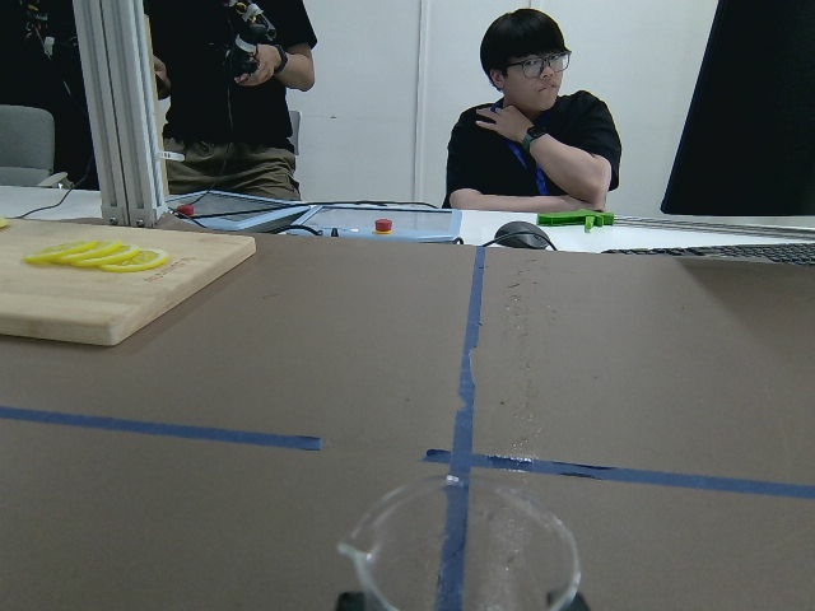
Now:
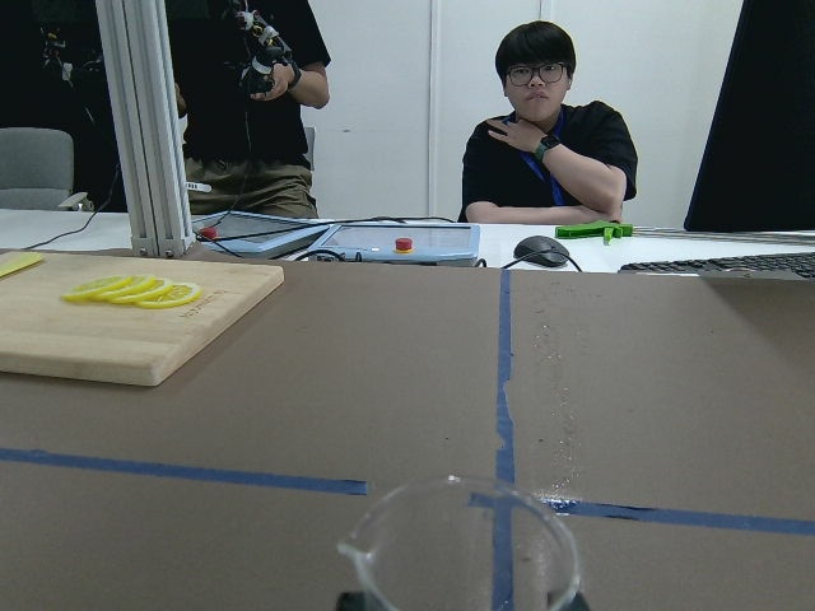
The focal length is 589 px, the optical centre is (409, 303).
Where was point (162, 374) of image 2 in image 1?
[121, 334]
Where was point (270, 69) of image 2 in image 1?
[254, 48]
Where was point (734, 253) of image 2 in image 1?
[712, 243]
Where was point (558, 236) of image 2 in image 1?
[540, 223]
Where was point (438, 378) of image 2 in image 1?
[404, 344]
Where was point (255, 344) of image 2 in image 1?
[220, 309]
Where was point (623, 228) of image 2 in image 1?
[604, 217]
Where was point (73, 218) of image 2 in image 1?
[50, 194]
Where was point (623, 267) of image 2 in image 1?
[602, 253]
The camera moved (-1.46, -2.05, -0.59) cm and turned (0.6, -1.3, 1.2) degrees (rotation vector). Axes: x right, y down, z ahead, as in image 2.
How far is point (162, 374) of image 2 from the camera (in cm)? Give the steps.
In image 1: (121, 334)
Lens distortion: small
With the camera's turn undone = (121, 334) rotated by (-0.6, 1.3, -1.2) degrees = (138, 346)
Disparity in y = 346 − 374 = -28 px
Pixels from centre = 346 − 303 = 43 px
Depth = (focal length × move down − pixels from centre × move ahead) ÷ disparity = (589 × (-2.05) − 43 × (-0.59)) ÷ (-28) = (-1207.45 − (-25.37)) ÷ (-28) = -1182.08 ÷ (-28) = 42.2 cm
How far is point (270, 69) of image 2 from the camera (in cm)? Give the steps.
In image 1: (254, 48)
Lens distortion: small
With the camera's turn undone = (254, 48) rotated by (-0.6, 1.3, -1.2) degrees = (264, 60)
Disparity in y = 60 − 69 = -9 px, too small to triangulate
Estimated depth ≈ 133.8 cm
